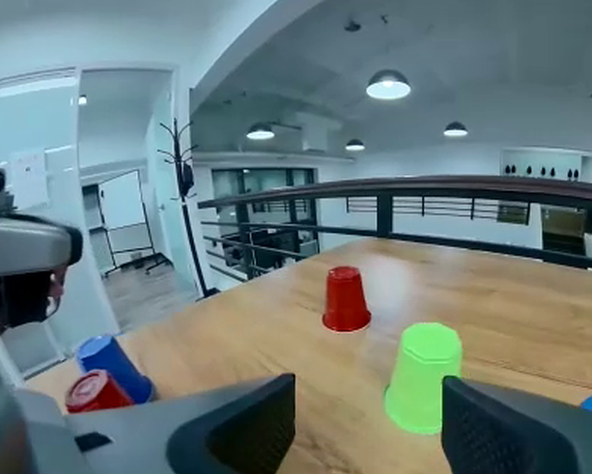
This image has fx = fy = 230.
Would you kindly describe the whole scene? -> Several colored plastic cups, including red, green and blue ones, are on a wooden table in front of an open gripper. Behind the table are a dark railing, a coat stand and a doorway through which a whiteboard can be seen. Dome-shaped lamps hang from the ceiling of the bright, white-walled room.
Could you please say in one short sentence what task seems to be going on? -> The gripper seems to be getting ready to pick up or move a cup on the table.
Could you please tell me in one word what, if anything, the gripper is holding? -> Nothing
Am I right that the point at (454, 70) is closer to the camera than the point at (427, 406), or not? Yes or no? -> No.
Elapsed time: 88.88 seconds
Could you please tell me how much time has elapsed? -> The elapsed time is 88.88 seconds.
